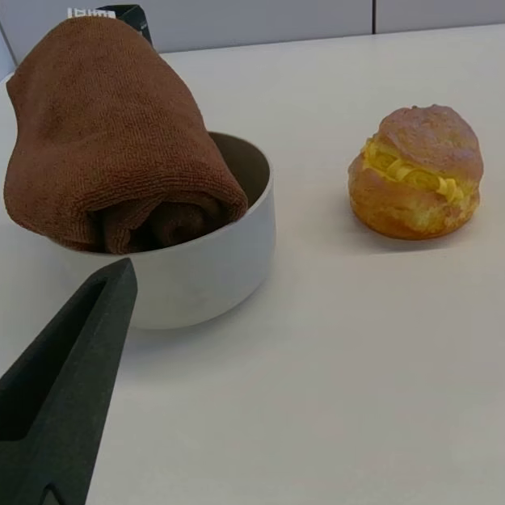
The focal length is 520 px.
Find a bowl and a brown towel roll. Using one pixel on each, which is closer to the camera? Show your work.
Bowl: pixel (199, 275), depth ≈ 22.2 cm
Brown towel roll: pixel (120, 184), depth ≈ 19.8 cm
Depths: 19.8 < 22.2
Closer: brown towel roll
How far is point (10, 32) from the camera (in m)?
0.573
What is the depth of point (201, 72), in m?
0.524
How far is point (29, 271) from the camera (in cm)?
29.9
